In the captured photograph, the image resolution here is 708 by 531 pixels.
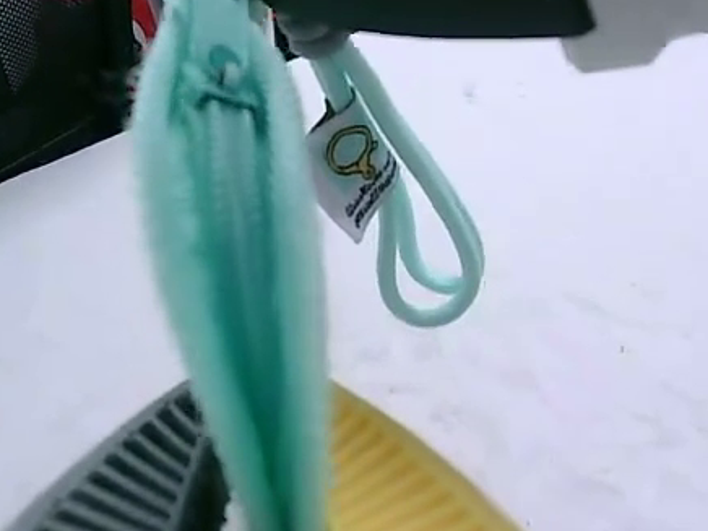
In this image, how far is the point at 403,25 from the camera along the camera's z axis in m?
0.122

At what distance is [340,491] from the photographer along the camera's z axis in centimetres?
10.4

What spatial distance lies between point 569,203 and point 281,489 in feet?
1.216

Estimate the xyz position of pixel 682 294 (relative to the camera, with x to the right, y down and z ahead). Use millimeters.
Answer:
(163, 14, 379)

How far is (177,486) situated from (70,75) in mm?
668

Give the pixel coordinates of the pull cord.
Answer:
[426,267]

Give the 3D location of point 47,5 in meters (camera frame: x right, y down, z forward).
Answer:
(-0.272, -0.231, 0.628)

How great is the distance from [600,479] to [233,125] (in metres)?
0.242

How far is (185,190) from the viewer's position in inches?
4.17

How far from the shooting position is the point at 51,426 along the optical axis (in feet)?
1.040

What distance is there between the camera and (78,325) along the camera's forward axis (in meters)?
0.363

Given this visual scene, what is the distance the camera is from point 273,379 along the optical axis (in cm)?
10.6

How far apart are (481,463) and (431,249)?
15.2 cm

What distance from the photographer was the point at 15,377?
13.35 inches

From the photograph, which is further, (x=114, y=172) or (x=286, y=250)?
(x=114, y=172)

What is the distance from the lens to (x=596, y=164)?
0.475 metres

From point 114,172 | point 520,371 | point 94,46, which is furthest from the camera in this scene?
point 94,46
